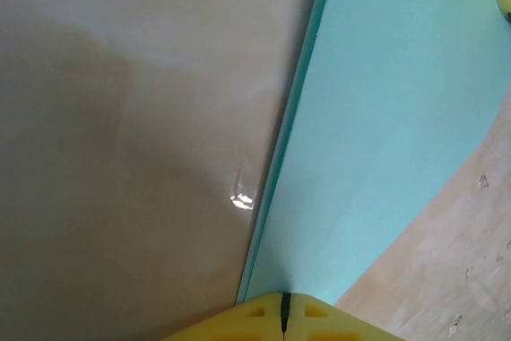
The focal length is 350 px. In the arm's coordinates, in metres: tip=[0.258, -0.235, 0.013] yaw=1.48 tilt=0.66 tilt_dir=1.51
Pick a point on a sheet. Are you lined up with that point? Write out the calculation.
Sheet: pixel (394, 127)
Going straight down, the gripper lands at: (279, 309)
Offset right in the image ≈ 0.037 m
Offset up in the image ≈ 0.045 m
Image right, in the arm's axes = (cos(yaw), sin(yaw)) = (cos(1.48), sin(1.48)) = (0.091, 0.996)
Image up, in the arm's axes = (-sin(yaw), cos(yaw)) = (-0.996, 0.091)
Move = offset right · image right + offset up · image up = 0.037 · (0.091, 0.996) + 0.045 · (-0.996, 0.091) = (-0.041, 0.041) m
Goal = tip + move = (0.258, -0.235) + (-0.041, 0.041) = (0.217, -0.194) m
Length of the move = √((-0.041)² + 0.041²) = 0.058 m
Lined up (within 0.02 m)? 0.058 ≥ 0.02, so no
